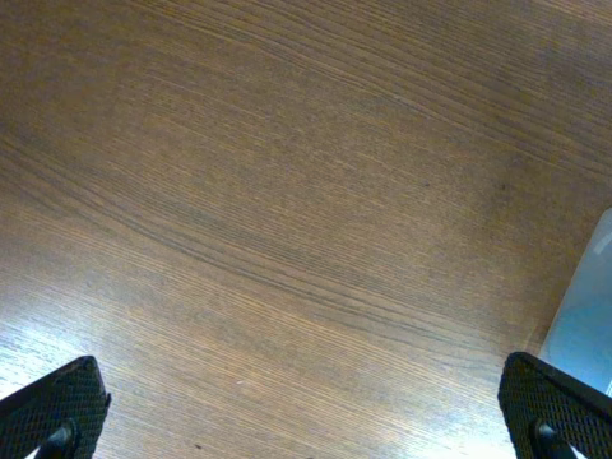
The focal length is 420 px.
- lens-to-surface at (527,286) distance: 311 millimetres
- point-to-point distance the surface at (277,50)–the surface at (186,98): 77 millimetres
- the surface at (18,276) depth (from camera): 328 millimetres
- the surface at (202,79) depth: 312 millimetres
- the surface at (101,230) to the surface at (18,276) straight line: 79 millimetres
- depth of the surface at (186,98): 313 millimetres
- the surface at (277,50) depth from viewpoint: 308 millimetres
